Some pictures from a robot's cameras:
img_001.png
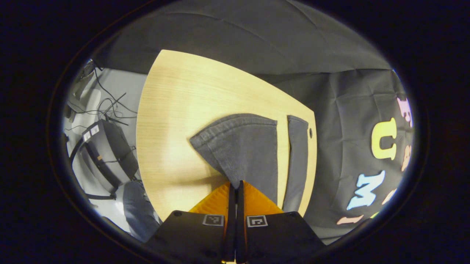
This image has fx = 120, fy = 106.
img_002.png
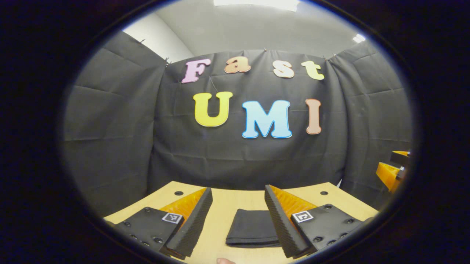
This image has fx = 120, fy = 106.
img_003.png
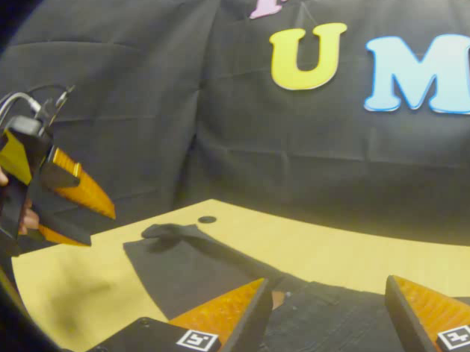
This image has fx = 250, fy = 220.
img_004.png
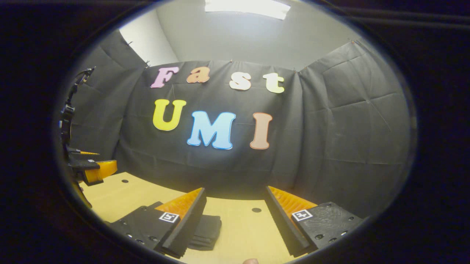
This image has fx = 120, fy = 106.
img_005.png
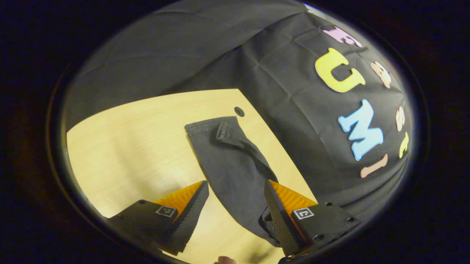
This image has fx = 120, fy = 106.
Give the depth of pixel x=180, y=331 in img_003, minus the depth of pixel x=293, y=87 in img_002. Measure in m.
-0.633 meters
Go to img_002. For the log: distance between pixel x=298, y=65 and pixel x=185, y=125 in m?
about 1.071 meters
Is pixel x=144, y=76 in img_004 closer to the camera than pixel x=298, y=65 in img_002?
no
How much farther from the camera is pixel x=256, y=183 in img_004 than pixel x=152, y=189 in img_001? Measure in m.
0.698 meters
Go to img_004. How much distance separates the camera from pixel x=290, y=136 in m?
about 0.847 meters
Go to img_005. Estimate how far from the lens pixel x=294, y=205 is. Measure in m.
about 0.075 meters
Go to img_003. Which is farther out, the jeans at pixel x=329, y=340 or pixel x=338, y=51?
pixel x=338, y=51
